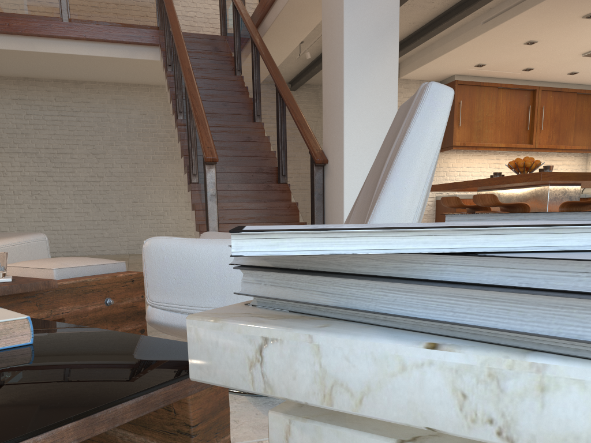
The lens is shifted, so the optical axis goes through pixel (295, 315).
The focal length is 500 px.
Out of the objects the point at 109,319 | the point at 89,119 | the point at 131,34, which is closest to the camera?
the point at 109,319

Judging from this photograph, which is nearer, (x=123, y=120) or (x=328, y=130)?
(x=328, y=130)

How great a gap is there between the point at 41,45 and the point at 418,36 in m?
5.13

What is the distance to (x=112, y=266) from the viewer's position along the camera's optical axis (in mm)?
2204

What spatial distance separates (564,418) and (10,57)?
8.77m

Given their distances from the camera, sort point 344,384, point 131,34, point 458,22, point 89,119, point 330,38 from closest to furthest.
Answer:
point 344,384
point 330,38
point 458,22
point 131,34
point 89,119

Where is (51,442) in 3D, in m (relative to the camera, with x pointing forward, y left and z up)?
(0.60, 0.29, -0.15)

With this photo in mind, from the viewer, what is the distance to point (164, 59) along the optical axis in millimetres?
6792

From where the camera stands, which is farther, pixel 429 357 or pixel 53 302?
pixel 53 302

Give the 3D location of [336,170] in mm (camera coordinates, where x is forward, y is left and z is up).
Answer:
(3952, -320, 1138)

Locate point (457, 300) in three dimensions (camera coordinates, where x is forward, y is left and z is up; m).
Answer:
(0.31, -0.10, 0.01)

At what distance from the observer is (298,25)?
6.08 metres

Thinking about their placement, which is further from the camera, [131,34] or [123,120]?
[123,120]

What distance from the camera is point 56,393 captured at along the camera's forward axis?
0.70 metres

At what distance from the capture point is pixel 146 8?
712cm

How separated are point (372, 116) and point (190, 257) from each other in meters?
2.92

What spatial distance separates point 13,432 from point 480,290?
20.9 inches

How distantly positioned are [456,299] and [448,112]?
1452 millimetres

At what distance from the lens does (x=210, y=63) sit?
697cm

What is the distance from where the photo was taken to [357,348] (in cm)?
34

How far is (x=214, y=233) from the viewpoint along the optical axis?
2.27 m

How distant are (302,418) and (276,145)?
5.18 meters

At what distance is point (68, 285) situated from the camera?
192 centimetres
